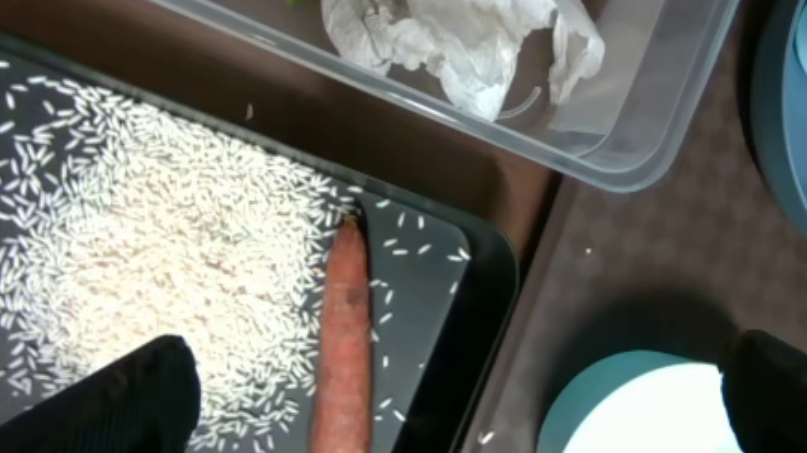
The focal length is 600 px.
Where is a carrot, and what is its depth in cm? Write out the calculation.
Location: (338, 446)
Endpoints: (322, 351), (370, 354)
Span in pixels = sqrt((370 - 322)**2 + (354 - 351)**2) = 48 px
Actual span ~ 2.0 cm
Depth = focal length * actual span / span in pixels = 600 * 2.0 / 48 = 25.0 cm
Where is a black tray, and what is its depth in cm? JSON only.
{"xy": [441, 345], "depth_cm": 27.5}
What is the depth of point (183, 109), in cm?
24.5
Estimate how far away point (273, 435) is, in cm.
26.1
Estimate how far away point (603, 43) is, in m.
0.227
